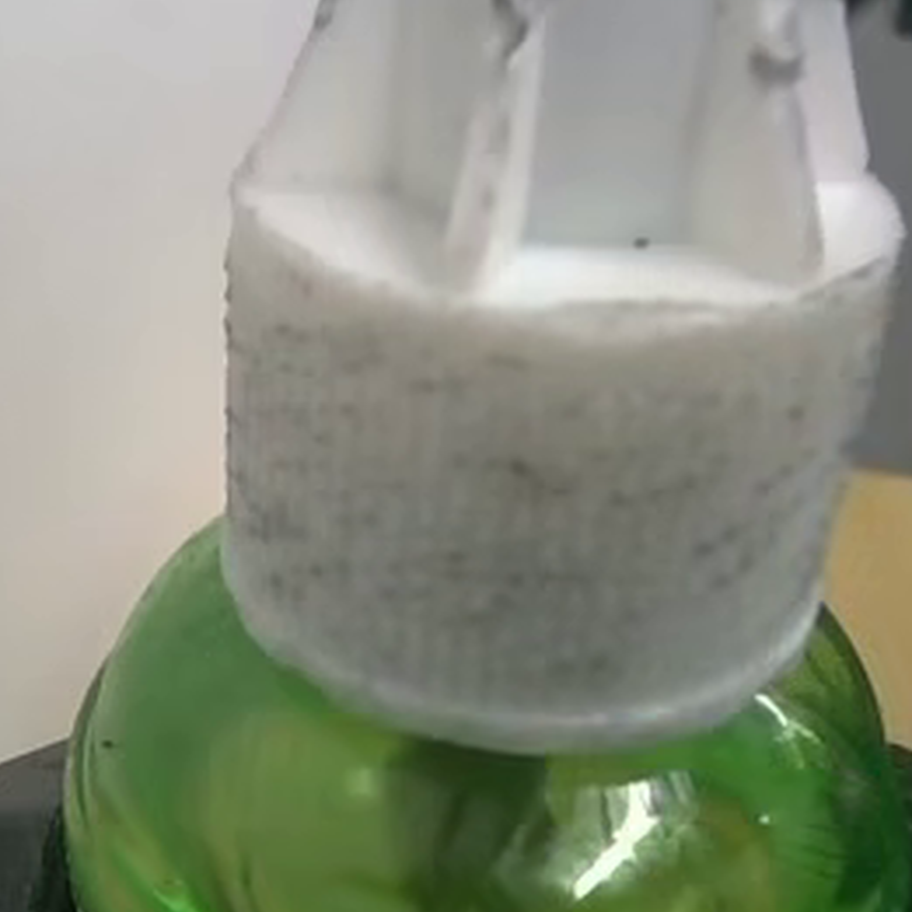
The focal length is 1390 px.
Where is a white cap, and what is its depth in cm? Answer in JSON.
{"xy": [567, 235], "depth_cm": 5.3}
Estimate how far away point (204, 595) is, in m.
0.07
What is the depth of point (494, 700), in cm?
5.6
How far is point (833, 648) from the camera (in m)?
0.07
